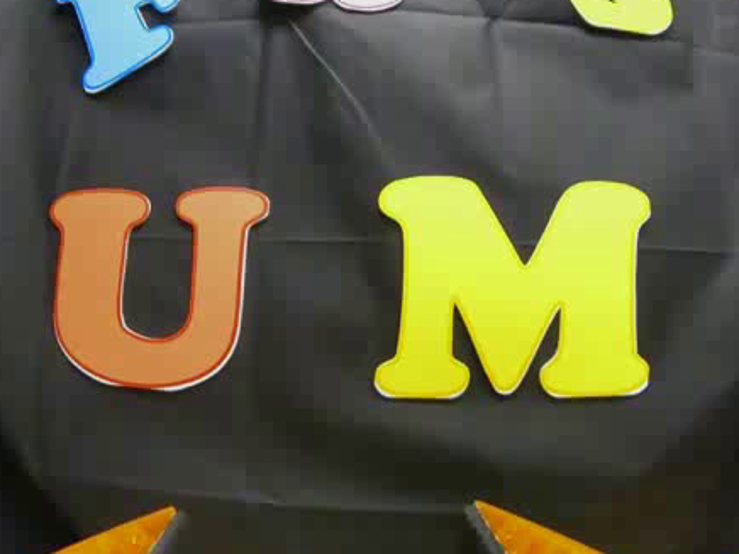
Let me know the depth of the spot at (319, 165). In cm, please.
64.1cm
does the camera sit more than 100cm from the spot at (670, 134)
no
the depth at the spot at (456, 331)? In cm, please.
60.3cm
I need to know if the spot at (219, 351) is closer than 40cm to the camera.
no
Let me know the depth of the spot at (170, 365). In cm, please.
61.0cm
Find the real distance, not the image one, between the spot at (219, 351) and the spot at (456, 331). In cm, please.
27.7cm
